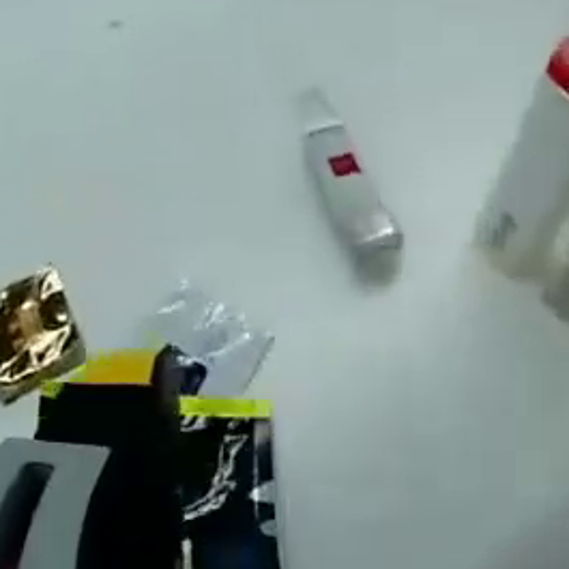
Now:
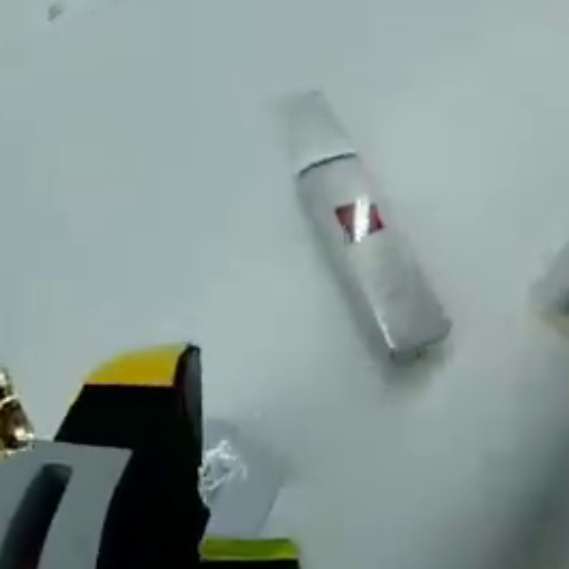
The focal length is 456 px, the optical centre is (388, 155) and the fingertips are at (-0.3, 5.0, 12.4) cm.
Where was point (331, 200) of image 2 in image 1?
[326, 154]
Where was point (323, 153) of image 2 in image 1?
[320, 124]
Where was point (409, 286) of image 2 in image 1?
[372, 207]
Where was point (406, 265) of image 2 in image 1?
[372, 194]
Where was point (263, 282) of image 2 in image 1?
[269, 214]
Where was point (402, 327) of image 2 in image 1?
[365, 234]
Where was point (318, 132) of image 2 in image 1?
[319, 111]
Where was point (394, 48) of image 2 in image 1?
[382, 66]
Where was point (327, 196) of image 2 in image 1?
[323, 151]
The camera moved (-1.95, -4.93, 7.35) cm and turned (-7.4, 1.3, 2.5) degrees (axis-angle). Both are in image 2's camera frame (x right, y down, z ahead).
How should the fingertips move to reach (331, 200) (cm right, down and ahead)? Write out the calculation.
Same point in image 1: (326, 154)
Lens distortion: small
With the camera's turn undone = (326, 154) rotated by (7.4, -1.3, -2.5) degrees = (314, 98)
Shift in y = 98 − 200 = -102 px
Pixels from centre = 98 − 155 = -57 px
Depth = (focal length × move down − pixels from centre × move ahead) / shift = (456 × (-4.93) − (-57) × 7.35) / (-102) = (-2248.08 − (-418.95)) / (-102) = -1829.13 / (-102) = 17.9 cm
Right of the camera = (x − centre x) × depth / focal length = (331 − 388) × 17.9 / 456 = -2.2 cm
Down from the camera = (y − centre y) × depth / focal length = (200 − 155) × 17.9 / 456 = 1.8 cm
From the fingertips = (right, down, depth) − fingertips = (-2.2, 1.8, 17.9) − (-0.3, 5.0, 12.4) = (-1.9, -3.2, 5.5) cm
If I closed now, would that point be between the fingertips? no
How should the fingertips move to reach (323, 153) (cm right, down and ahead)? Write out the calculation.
Same point in image 1: (320, 124)
Lens distortion: small
With the camera's turn undone = (320, 124) rotated by (7.4, -1.3, -2.5) degrees = (306, 67)
Shift in y = 67 − 153 = -86 px
Pixels from centre = 67 − 155 = -88 px
Depth = (focal length × move down − pixels from centre × move ahead) / shift = (456 × (-4.93) − (-88) × 7.35) / (-86) = (-2248.08 − (-646.8)) / (-86) = -1601.28 / (-86) = 18.6 cm
Right of the camera = (x − centre x) × depth / focal length = (323 − 388) × 18.6 / 456 = -2.7 cm
Down from the camera = (y − centre y) × depth / focal length = (153 − 155) × 18.6 / 456 = -0.1 cm
From the fingertips = (right, down, depth) − fingertips = (-2.7, -0.1, 18.6) − (-0.3, 5.0, 12.4) = (-2.4, -5.1, 6.2) cm
If I closed now, would that point be between the fingertips? no
